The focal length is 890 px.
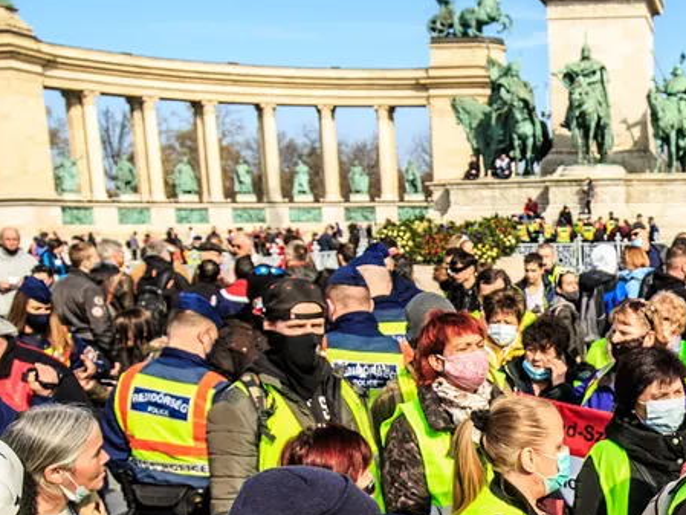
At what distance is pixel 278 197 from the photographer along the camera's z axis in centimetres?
5020

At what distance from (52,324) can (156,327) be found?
95cm

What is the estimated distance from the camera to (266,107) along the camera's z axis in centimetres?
5209

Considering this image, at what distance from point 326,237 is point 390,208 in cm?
2523

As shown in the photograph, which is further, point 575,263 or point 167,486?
point 575,263

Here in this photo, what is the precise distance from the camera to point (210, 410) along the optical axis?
468 centimetres

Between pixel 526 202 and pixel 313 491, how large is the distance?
21.8 m

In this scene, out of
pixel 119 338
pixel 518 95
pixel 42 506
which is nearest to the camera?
pixel 42 506

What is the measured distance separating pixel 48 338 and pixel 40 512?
6795 millimetres

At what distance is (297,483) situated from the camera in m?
2.17

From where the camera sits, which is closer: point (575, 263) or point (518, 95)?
point (575, 263)

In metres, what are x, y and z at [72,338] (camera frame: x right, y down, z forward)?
(-2.41, 0.80, 9.54)

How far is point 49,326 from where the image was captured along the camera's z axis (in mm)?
10168

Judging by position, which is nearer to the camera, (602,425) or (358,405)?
(602,425)

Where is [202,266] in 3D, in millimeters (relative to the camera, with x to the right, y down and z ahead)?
(-1342, 119, 10107)

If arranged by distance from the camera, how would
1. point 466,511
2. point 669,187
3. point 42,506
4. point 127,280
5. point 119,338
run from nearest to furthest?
point 466,511 → point 42,506 → point 119,338 → point 127,280 → point 669,187

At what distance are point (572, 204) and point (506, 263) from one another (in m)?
6.28

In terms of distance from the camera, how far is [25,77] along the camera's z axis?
45.5m

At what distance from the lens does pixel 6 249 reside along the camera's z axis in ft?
46.6

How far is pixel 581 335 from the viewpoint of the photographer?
8641 millimetres

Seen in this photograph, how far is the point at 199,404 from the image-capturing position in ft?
15.6

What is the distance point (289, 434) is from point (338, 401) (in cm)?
42

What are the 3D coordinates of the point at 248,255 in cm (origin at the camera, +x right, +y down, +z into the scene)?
(-102, 0, 1156)
